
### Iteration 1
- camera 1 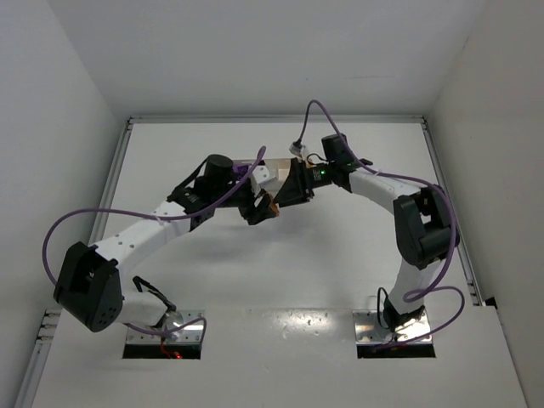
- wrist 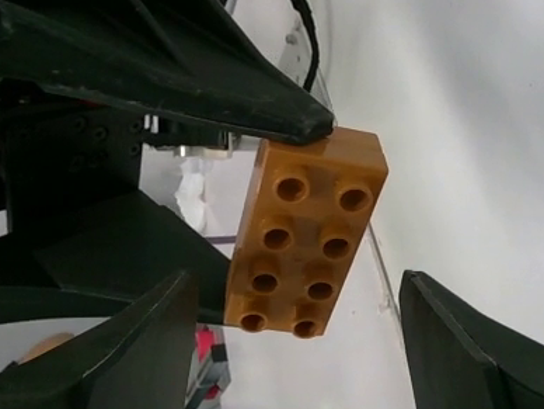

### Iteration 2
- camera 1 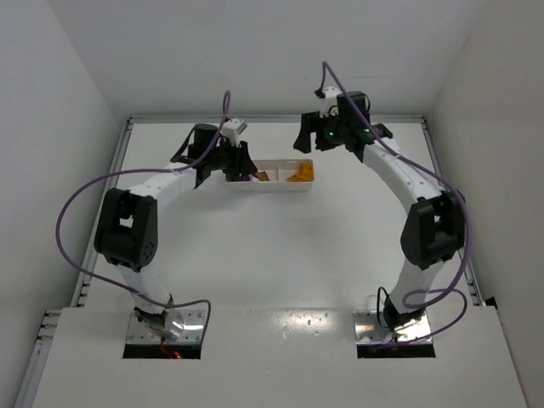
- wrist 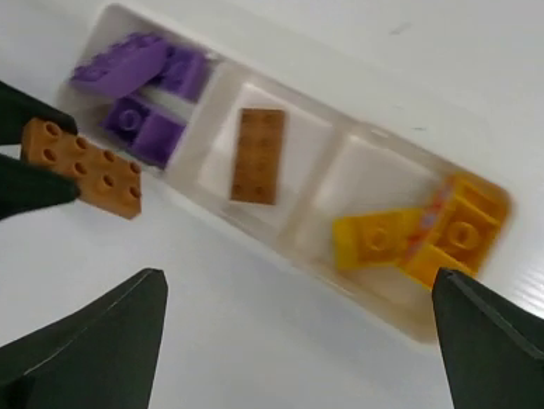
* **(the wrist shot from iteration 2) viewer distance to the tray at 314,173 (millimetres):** 365
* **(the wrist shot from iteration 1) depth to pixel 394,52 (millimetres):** 424
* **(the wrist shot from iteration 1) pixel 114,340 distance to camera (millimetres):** 95
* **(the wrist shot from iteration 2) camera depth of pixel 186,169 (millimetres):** 378
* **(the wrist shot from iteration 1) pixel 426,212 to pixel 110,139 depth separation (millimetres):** 187
